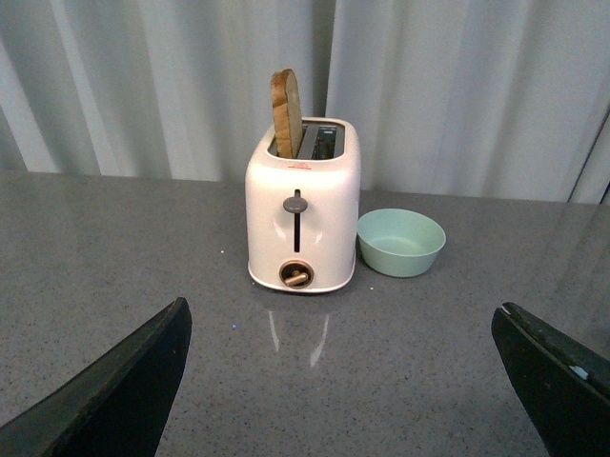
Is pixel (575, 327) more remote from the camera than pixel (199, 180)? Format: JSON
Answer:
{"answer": false}
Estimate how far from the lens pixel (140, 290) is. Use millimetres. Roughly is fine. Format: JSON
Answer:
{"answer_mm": 473}
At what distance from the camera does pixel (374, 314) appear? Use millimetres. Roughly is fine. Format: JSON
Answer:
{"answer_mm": 444}
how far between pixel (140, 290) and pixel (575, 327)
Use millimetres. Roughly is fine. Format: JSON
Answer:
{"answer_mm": 517}
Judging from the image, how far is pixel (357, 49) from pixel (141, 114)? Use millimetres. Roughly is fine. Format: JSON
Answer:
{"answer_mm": 408}
